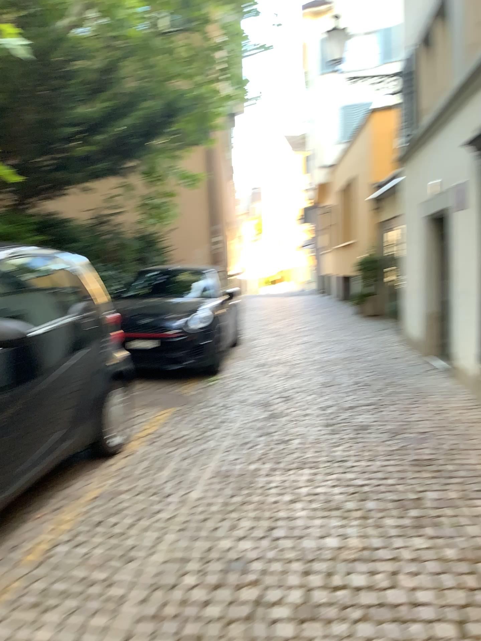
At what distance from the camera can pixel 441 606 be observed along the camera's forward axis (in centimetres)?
205

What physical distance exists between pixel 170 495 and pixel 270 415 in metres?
1.75

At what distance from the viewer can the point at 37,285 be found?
3.62 m

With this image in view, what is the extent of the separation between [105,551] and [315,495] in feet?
3.93

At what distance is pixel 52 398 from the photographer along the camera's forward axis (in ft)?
10.2

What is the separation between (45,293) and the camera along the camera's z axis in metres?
3.63

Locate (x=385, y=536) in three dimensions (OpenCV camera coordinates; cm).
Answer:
(70, 107, 256)

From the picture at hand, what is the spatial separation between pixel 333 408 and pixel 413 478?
5.60 ft

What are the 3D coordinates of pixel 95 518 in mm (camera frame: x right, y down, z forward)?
(-801, 1138, 2961)

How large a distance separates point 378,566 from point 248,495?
3.27 ft

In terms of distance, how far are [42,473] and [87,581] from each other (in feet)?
3.73

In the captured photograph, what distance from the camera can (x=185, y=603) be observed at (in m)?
2.17

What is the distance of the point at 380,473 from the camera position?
334cm

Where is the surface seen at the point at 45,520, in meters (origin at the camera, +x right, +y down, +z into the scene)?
(-1.07, 1.14, 2.93)

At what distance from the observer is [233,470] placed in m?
3.56

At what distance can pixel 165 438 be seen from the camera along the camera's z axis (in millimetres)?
4324

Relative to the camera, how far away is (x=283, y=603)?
83.7 inches
